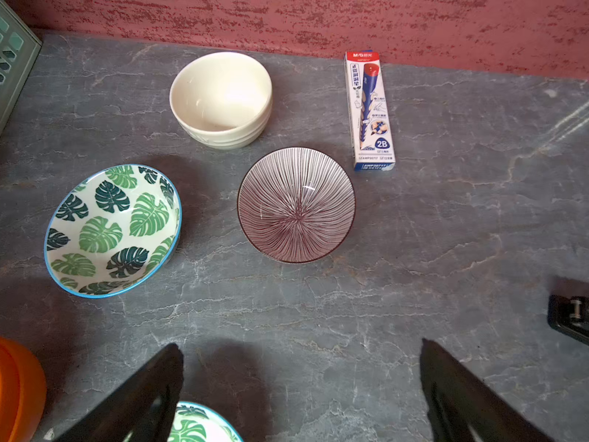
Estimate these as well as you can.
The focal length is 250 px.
Query: In this image, is the leaf-print bowl @ (113, 231) less than 540 millimetres from the tips of the fingers? (Y/N)
Result: Y
Query: Fingertips: closer than 620 millimetres to the cream bowl @ (221, 88)? (Y/N)
Result: Y
